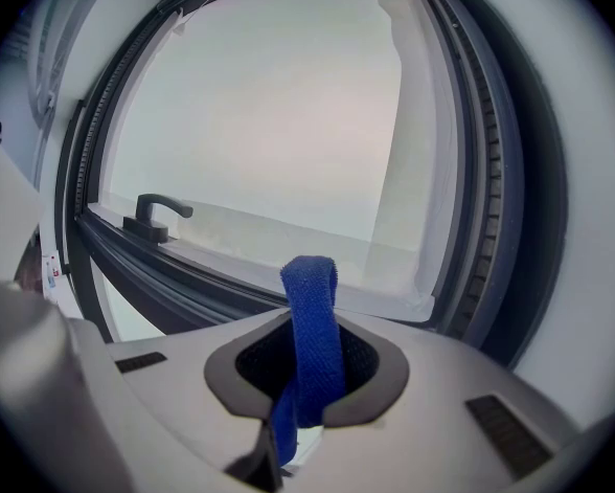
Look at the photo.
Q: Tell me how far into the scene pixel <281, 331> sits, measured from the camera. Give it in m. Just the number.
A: 0.083
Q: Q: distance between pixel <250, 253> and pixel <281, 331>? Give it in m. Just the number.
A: 0.114
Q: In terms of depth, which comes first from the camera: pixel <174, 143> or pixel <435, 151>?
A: pixel <435, 151>
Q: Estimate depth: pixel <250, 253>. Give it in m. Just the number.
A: 0.177
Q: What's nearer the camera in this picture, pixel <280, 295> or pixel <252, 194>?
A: pixel <280, 295>
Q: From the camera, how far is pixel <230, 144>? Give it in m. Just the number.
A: 0.160
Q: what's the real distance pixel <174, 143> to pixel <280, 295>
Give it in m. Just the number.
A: 0.279
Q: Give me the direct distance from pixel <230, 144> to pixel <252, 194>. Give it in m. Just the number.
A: 0.073
